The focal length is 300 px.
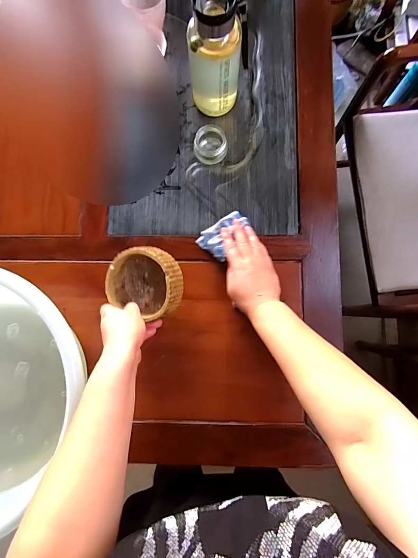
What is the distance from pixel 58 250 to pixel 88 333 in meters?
0.171

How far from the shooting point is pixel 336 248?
557mm

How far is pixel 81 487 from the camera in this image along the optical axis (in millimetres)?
309

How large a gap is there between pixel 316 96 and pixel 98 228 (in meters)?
0.499

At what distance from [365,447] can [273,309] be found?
0.680 ft

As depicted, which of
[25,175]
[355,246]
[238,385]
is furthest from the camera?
[355,246]

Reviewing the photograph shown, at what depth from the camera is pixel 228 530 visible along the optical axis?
265 millimetres

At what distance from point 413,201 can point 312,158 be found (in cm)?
40.5

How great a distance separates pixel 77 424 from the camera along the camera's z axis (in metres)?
0.348

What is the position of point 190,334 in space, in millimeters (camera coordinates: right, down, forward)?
(-34, 102, 557)

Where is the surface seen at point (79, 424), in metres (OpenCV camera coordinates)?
(-0.148, 0.167, 0.347)

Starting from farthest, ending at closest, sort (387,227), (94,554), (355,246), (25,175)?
(355,246), (387,227), (25,175), (94,554)

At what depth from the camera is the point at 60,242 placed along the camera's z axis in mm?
587

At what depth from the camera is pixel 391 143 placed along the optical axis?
0.820 metres

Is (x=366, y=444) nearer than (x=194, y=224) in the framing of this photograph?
Yes

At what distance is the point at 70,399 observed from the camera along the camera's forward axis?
40.0 centimetres

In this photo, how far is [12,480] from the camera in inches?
18.12

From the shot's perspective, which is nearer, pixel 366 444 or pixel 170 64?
pixel 366 444

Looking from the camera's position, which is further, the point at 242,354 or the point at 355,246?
the point at 355,246

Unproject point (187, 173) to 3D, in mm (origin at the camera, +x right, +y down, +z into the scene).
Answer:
(-43, -209, 603)

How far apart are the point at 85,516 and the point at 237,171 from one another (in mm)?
564

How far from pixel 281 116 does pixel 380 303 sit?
1.776ft

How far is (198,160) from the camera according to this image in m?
0.606
